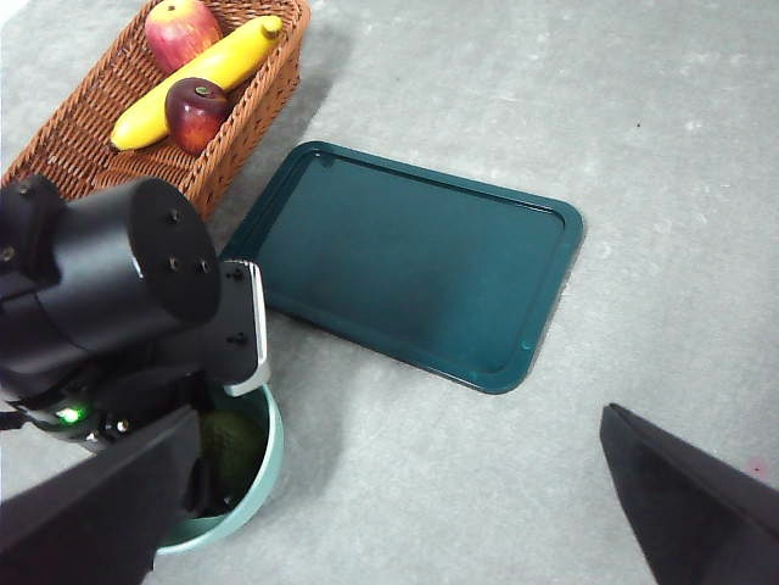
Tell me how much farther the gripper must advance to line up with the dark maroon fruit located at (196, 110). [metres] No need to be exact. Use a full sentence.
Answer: To be level with the dark maroon fruit located at (196, 110), the gripper must still advance 0.39 metres.
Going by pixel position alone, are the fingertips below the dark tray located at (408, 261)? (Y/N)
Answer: Y.
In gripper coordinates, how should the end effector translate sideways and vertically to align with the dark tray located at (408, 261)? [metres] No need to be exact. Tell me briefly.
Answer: Move the gripper 0.01 metres right and 0.06 metres down.
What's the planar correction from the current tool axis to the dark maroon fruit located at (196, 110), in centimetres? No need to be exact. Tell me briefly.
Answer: The gripper should go 17 centimetres left and 5 centimetres up.
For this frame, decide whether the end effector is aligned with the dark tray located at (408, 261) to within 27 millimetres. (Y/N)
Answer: N
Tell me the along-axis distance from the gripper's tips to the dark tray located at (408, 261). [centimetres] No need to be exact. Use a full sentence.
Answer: The gripper's remaining advance to be level with the dark tray located at (408, 261) is 30 centimetres.
